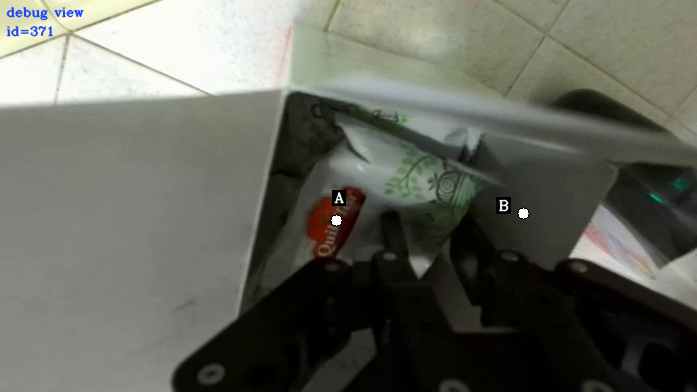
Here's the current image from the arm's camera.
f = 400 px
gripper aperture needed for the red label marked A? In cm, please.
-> 1.8 centimetres
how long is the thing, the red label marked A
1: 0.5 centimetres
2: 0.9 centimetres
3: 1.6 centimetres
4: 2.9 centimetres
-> 4
